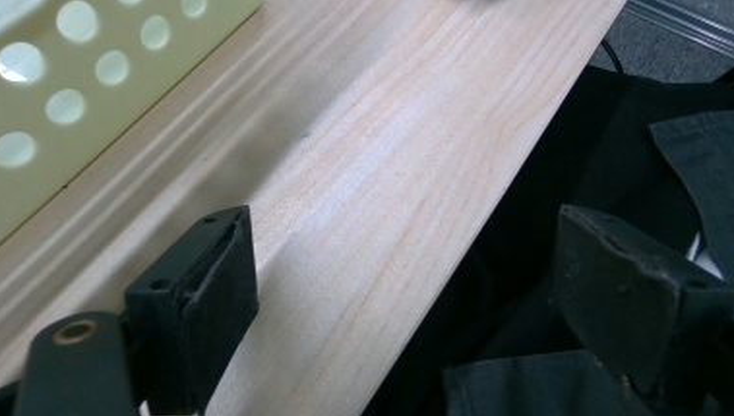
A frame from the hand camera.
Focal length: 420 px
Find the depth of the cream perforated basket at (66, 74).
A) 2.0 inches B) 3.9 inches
B) 3.9 inches
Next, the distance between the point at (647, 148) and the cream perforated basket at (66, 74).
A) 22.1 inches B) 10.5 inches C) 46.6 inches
B) 10.5 inches
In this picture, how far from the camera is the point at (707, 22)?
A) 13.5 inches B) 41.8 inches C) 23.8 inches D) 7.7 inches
B) 41.8 inches
